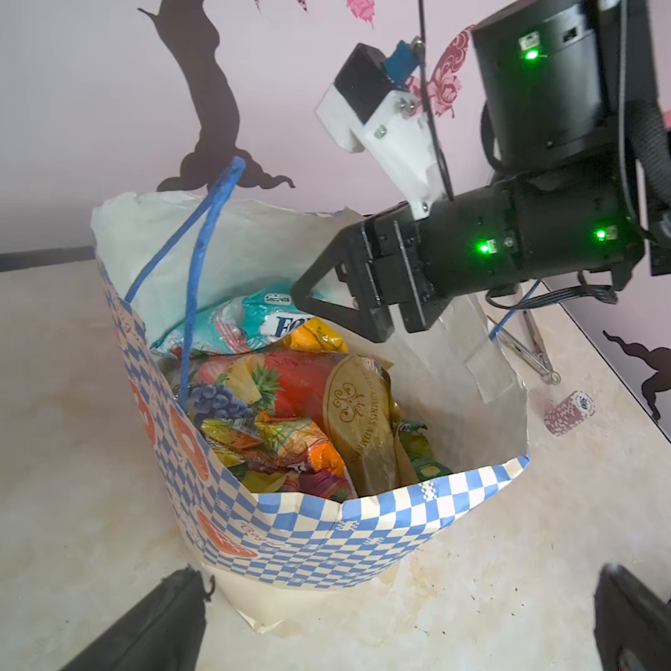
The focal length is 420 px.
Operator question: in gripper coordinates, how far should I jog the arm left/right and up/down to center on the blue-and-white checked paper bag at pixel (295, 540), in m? It's 0.056 m to the left and 0.107 m down in the gripper's frame.
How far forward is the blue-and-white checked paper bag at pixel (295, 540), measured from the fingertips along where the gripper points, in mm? Roughly 107 mm ahead of the tips.
